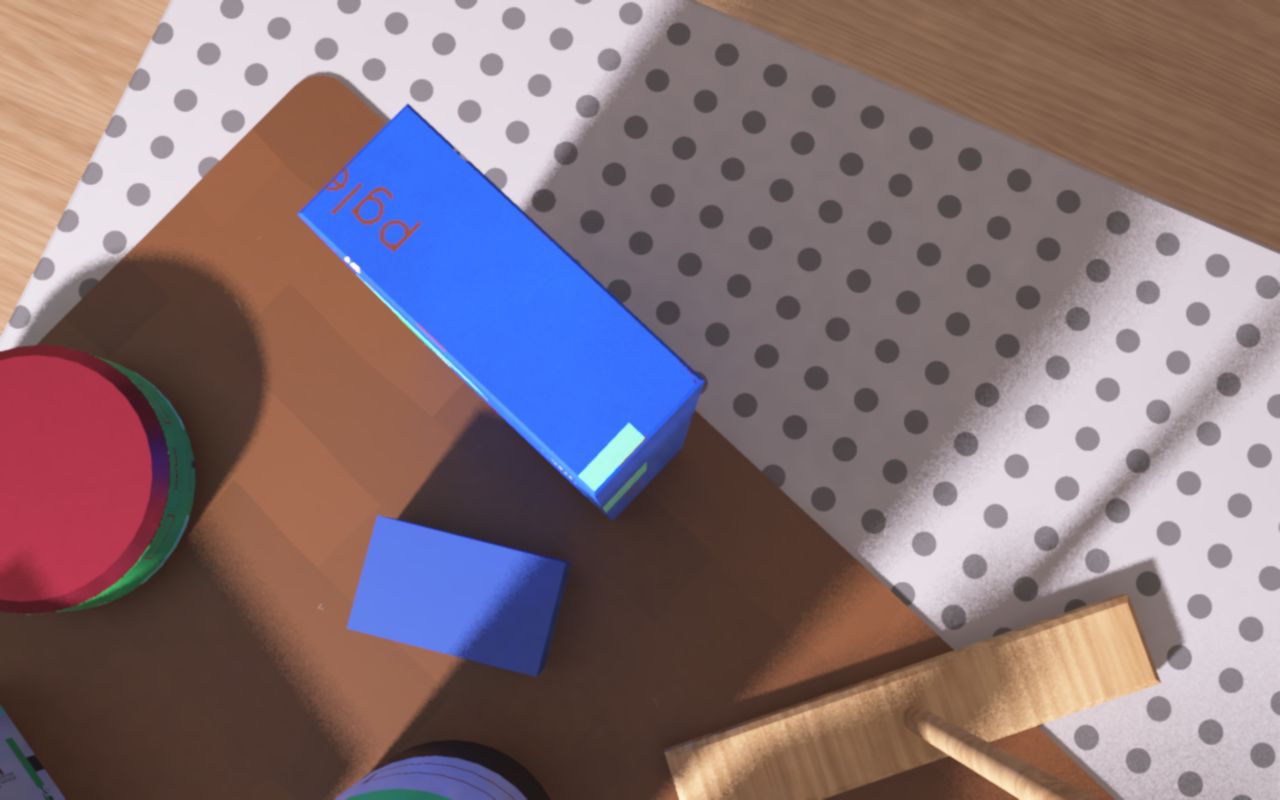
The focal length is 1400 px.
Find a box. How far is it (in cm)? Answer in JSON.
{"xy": [509, 310], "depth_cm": 29.9}
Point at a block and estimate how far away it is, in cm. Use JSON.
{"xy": [459, 596], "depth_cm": 43.5}
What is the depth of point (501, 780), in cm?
41.8
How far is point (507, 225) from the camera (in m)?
0.30
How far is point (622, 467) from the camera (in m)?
0.30
